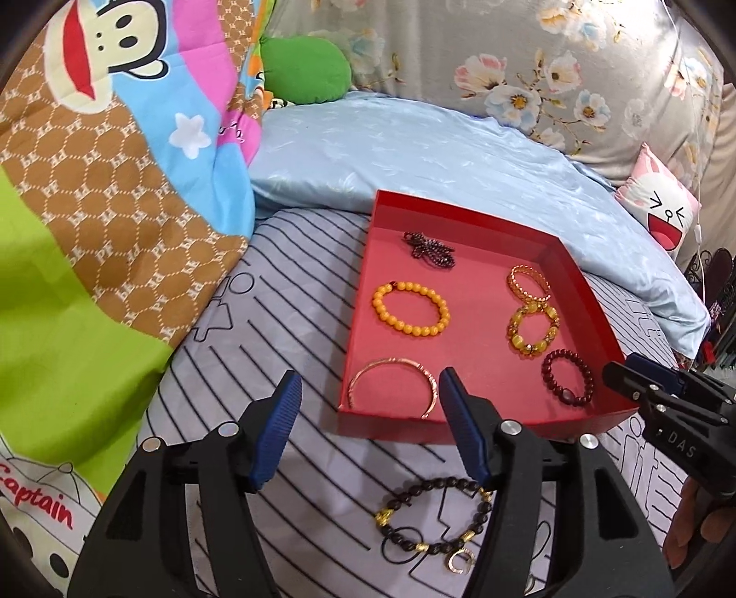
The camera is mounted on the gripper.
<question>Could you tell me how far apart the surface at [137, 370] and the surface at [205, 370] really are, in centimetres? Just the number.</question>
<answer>5.3</answer>
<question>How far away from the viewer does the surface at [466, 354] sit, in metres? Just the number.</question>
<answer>0.219</answer>
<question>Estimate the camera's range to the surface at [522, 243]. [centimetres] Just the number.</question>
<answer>31.4</answer>
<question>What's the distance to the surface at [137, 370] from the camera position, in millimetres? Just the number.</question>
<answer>141</answer>
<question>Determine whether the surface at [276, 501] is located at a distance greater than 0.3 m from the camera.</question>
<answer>nope</answer>
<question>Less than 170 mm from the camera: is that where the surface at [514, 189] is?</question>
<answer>nope</answer>
